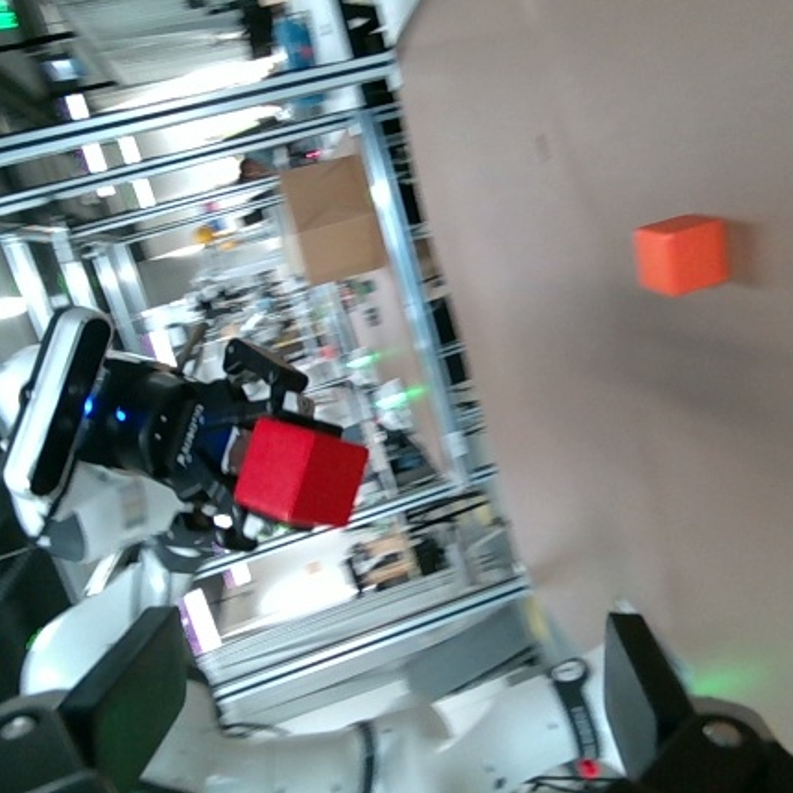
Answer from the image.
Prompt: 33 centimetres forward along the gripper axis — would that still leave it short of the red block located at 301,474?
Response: nope

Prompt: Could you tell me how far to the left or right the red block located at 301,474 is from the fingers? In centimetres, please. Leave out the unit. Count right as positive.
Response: -6.2

